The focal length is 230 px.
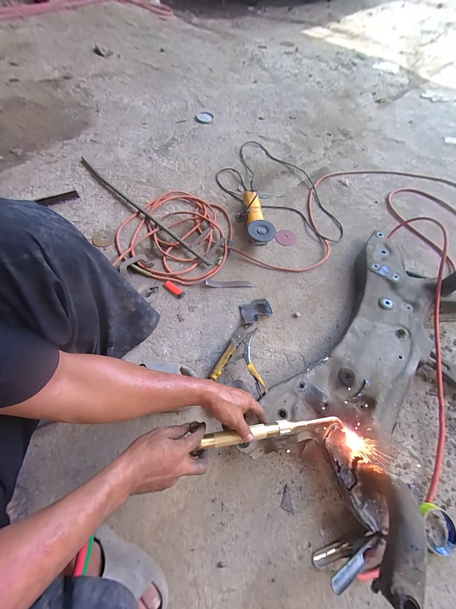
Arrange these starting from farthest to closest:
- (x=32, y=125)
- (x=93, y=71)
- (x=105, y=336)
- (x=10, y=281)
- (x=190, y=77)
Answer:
(x=190, y=77)
(x=93, y=71)
(x=32, y=125)
(x=105, y=336)
(x=10, y=281)

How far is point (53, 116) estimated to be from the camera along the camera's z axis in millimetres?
939

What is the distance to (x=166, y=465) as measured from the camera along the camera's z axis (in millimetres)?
351

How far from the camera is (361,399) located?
569 millimetres

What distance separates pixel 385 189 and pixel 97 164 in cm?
126.7

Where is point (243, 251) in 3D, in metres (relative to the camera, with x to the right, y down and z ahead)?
(0.059, -0.200, 0.852)

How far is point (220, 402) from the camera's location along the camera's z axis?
1.337 ft

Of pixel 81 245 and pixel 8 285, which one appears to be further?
pixel 81 245

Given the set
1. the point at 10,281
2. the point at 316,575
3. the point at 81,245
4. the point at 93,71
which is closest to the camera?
the point at 10,281

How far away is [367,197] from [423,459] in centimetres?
101.1

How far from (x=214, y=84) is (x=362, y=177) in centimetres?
89.5

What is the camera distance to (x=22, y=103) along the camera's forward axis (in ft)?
3.053

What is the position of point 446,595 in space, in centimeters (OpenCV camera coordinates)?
(43.7, 58.0, 45.2)

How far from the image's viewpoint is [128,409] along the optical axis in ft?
1.130

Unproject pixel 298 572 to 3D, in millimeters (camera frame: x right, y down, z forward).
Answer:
(144, 549, 465)

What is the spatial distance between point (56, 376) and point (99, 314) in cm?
11.0

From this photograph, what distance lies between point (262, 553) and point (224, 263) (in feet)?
2.495

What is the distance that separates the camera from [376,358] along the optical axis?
24.38 inches

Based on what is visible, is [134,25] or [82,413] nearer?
[82,413]

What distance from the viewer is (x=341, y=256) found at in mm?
875

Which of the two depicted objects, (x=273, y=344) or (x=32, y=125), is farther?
(x=32, y=125)

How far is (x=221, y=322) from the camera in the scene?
2.359ft

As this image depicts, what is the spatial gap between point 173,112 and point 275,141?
51.1cm
